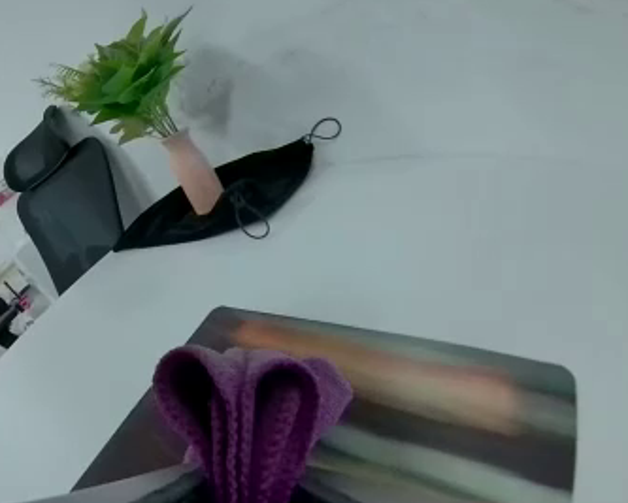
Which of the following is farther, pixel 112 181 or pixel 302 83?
pixel 112 181

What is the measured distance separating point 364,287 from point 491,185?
0.201 m

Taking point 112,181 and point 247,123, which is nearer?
point 247,123

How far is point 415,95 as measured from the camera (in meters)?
0.361

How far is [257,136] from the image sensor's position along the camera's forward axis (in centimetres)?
48.9

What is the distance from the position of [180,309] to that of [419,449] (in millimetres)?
225

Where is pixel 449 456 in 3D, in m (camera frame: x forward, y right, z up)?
(0.097, 0.061, -0.081)

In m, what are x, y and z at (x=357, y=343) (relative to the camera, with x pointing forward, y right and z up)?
(0.160, 0.026, -0.052)

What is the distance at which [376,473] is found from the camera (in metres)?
0.097

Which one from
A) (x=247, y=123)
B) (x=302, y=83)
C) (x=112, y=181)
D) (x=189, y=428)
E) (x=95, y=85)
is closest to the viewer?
(x=189, y=428)

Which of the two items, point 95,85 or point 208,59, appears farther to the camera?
point 208,59

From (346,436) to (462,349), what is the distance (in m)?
0.077

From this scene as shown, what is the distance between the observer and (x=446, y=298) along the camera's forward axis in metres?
0.179

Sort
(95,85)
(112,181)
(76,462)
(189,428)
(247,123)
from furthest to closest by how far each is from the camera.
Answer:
(112,181)
(247,123)
(95,85)
(76,462)
(189,428)

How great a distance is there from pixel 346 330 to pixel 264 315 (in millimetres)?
62

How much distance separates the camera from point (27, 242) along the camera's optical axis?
0.992 meters

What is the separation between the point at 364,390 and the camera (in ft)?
0.437

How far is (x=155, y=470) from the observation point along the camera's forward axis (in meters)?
0.110

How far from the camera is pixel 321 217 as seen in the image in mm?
320

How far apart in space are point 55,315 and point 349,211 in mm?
456

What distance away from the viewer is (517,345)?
0.452 feet

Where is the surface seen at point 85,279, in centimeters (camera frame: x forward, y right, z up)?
(40.7, -39.9, -3.2)

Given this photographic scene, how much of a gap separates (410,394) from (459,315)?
0.064 m
